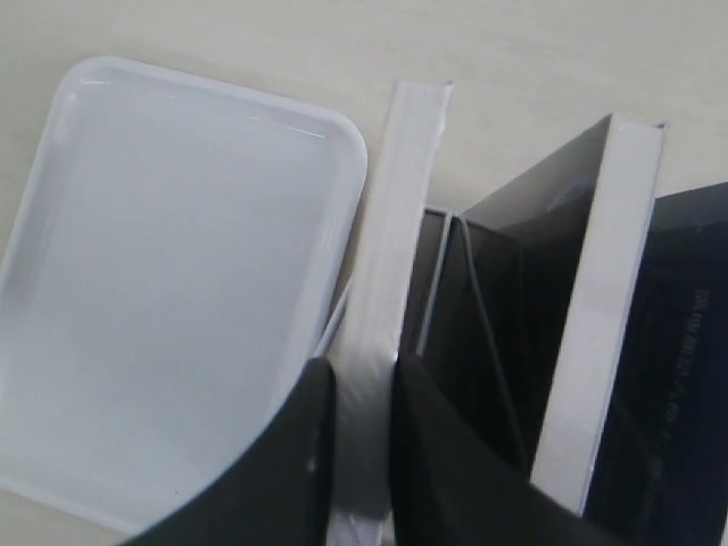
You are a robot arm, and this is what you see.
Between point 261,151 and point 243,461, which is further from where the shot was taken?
Point 261,151 is farther.
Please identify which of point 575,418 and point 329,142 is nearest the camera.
I'd say point 575,418.
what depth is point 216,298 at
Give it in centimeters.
Estimated at 33.0 cm.
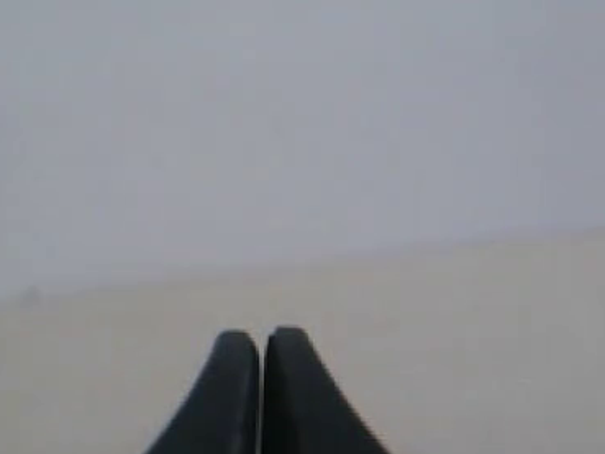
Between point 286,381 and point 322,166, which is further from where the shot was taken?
Point 322,166 is farther.
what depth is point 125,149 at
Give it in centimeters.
Estimated at 66.9 cm.
